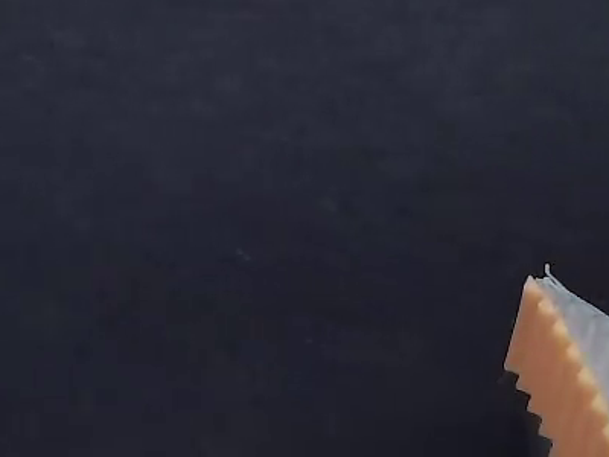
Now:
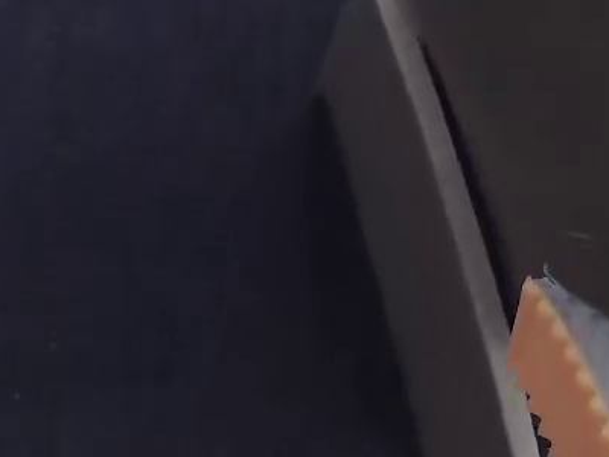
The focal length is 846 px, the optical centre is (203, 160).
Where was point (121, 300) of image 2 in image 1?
out of view
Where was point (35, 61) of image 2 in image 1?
[291, 365]
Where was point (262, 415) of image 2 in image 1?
out of view
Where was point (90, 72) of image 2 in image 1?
[340, 383]
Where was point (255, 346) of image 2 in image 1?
out of view
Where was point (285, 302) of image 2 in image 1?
out of view
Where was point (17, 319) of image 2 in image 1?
out of view
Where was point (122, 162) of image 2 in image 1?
out of view
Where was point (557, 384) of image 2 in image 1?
on the gripper
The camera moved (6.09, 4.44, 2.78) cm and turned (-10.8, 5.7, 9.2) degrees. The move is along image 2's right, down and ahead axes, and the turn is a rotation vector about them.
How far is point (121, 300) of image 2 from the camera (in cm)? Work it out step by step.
In image 1: out of view, so can't triangulate
Depth: about 24.3 cm
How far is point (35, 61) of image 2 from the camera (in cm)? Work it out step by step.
In image 1: (291, 365)
Lens distortion: too large to triangulate
Depth: about 26.0 cm
